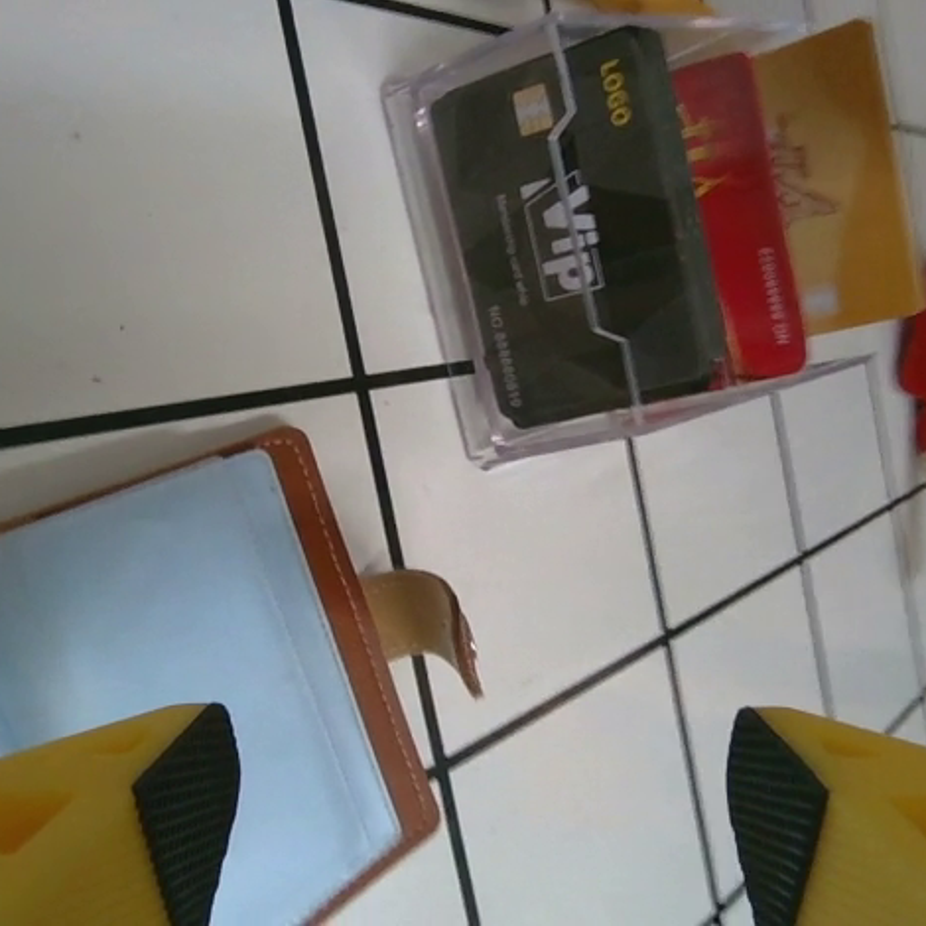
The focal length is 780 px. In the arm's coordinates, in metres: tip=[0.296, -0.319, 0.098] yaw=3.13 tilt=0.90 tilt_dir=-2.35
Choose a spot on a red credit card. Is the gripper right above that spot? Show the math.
Red credit card: at (722, 119)
Where the gripper would land: (208, 671)
Offset right in the image ≈ 0.114 m
Offset up in the image ≈ 0.140 m
Image right, in the arm's axes = (cos(yaw), sin(yaw)) = (cos(3.13), sin(3.13)) = (-1.000, 0.012)
Image up, in the arm's axes = (-sin(yaw), cos(yaw)) = (-0.012, -1.000)
Move = offset right × image right + offset up × image up = 0.114 × (-1.000, 0.012) + 0.140 × (-0.012, -1.000) = (-0.116, -0.139) m
Target = tip + move = (0.296, -0.319) + (-0.116, -0.139) = (0.180, -0.458) m
Length of the move = √((-0.116)² + (-0.139)²) = 0.181 m
Lined up (within 0.02 m)? 0.181 ≥ 0.02, so no
